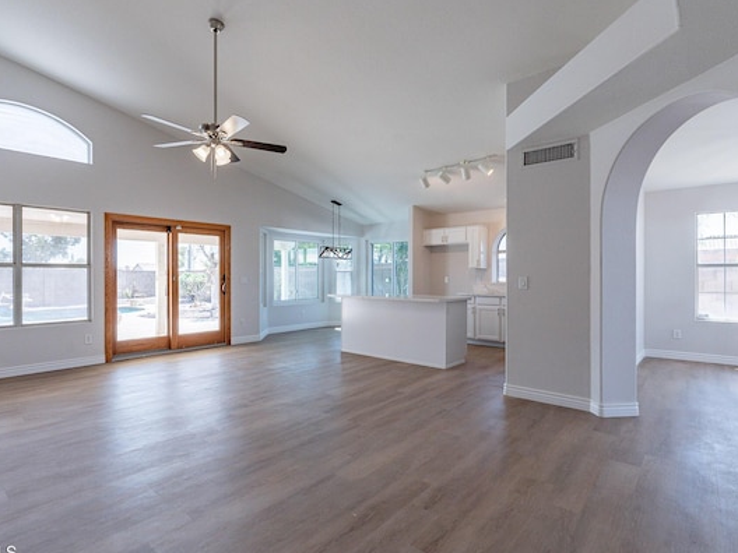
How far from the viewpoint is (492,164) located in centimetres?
570

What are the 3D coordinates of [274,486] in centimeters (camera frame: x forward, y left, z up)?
(226, 56, -125)

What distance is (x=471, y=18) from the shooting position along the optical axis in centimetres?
312

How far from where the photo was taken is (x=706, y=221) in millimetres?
5775

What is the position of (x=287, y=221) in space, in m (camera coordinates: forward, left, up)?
(8.24, 1.75, 1.18)

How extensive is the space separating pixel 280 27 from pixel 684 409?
5.20 metres

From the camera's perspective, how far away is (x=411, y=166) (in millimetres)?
6219

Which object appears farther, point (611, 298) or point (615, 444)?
point (611, 298)

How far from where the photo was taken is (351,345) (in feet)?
20.7

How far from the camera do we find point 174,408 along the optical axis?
11.9ft

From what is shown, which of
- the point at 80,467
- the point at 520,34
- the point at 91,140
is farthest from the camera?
the point at 91,140

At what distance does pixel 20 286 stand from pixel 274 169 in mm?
4199

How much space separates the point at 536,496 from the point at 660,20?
8.67 feet

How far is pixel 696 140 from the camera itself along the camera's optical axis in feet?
13.8

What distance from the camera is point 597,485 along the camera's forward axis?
2.31 meters

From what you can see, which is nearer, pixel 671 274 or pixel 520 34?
pixel 520 34

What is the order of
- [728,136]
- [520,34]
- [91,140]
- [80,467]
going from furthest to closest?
[91,140]
[728,136]
[520,34]
[80,467]

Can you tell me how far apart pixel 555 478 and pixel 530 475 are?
0.14 meters

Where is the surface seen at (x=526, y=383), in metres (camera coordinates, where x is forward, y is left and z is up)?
(3.92, -1.59, -1.09)

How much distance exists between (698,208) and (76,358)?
9.24m

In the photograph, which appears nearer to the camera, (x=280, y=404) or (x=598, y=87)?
(x=598, y=87)

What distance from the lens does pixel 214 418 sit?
3.37 metres

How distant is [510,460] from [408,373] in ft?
7.77
